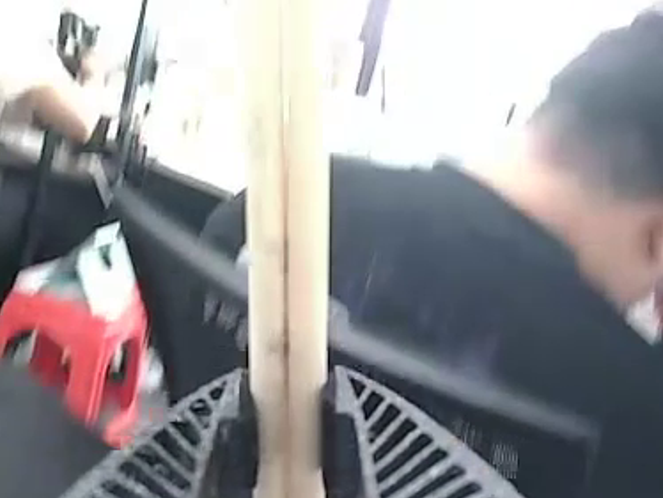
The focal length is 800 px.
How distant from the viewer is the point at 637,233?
578mm

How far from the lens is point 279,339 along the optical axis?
128 millimetres

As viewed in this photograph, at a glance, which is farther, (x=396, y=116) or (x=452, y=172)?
(x=396, y=116)

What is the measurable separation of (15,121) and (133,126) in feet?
0.939

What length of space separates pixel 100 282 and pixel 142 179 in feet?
1.473

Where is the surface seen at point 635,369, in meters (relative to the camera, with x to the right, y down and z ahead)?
(0.205, 0.081, 0.542)

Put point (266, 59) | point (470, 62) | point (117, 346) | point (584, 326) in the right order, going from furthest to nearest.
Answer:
1. point (470, 62)
2. point (117, 346)
3. point (584, 326)
4. point (266, 59)

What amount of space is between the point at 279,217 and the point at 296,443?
0.124 ft

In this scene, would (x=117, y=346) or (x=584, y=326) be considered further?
(x=117, y=346)

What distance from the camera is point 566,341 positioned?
1.776ft

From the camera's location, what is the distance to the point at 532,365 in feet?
1.764

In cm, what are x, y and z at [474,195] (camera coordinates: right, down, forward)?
(10.3, -3.8, 58.0)

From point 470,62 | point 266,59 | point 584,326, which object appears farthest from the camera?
point 470,62

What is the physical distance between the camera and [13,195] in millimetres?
1662

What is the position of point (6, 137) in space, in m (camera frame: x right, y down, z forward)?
(-0.652, -0.224, 1.627)

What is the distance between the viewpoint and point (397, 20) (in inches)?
80.06

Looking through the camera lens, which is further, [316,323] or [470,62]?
[470,62]

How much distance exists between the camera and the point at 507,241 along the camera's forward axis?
0.561 metres

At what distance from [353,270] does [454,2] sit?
1.565m

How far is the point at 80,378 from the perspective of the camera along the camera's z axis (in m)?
1.428

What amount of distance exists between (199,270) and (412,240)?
0.508ft

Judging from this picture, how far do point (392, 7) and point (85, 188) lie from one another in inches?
35.00

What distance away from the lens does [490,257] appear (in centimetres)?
55.7
